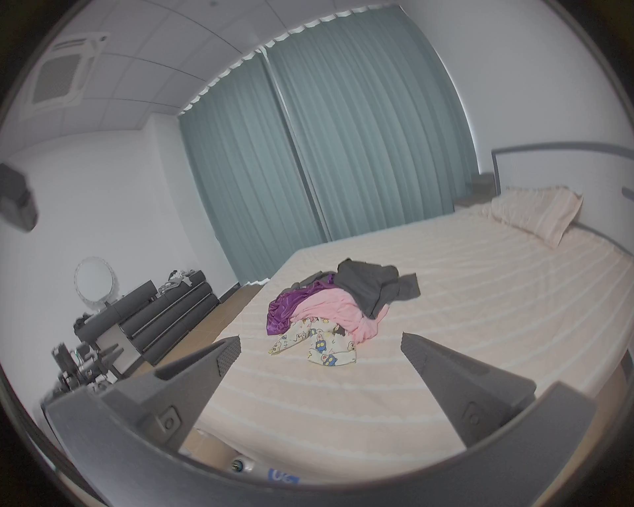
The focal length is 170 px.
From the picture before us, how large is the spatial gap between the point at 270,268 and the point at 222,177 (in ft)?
4.53

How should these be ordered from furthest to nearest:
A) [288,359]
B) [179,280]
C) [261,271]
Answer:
1. [261,271]
2. [179,280]
3. [288,359]

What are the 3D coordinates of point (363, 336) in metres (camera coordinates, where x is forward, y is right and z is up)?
(0.455, 0.137, -0.240)

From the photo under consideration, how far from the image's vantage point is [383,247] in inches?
40.88

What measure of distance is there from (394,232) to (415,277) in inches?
28.29

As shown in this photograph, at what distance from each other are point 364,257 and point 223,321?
1655 millimetres

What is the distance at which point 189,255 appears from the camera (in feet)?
6.37

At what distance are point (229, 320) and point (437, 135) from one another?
2.83 metres

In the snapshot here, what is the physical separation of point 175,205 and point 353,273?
2.31 metres

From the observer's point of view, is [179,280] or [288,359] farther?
[179,280]

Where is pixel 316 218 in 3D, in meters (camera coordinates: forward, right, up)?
(1.826, -0.001, 0.378)

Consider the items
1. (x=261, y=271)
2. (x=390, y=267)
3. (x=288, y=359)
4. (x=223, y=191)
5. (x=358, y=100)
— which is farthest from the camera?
(x=261, y=271)

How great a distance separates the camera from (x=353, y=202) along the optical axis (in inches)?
65.34

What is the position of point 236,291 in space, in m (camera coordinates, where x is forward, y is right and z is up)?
(2.410, -1.215, -0.583)

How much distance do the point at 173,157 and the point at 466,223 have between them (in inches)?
127.99

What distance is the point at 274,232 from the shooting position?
6.709ft

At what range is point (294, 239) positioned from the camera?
2.01 meters

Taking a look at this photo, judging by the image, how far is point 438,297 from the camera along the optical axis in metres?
0.48

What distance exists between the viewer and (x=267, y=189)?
1.85m

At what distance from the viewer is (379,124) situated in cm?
130.6

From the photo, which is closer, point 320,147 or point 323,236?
point 320,147

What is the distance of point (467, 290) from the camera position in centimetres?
43.7
